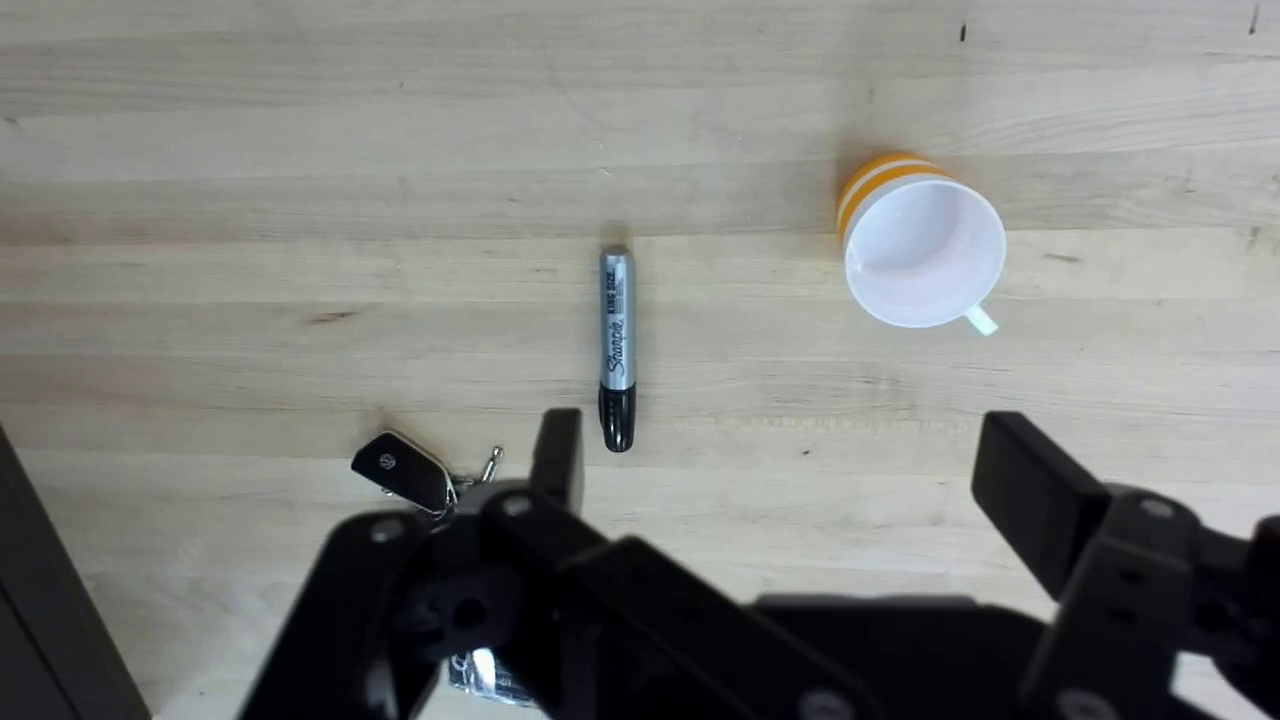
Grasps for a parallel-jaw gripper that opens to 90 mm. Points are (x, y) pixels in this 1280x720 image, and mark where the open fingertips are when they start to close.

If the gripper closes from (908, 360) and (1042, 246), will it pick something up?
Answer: No

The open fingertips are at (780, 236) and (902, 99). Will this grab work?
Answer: No

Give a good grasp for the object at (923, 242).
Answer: [[827, 266], [975, 171]]

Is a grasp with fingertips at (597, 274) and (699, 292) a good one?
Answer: No

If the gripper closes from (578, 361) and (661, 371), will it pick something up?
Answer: Yes

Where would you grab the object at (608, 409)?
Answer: [[590, 347], [652, 352]]

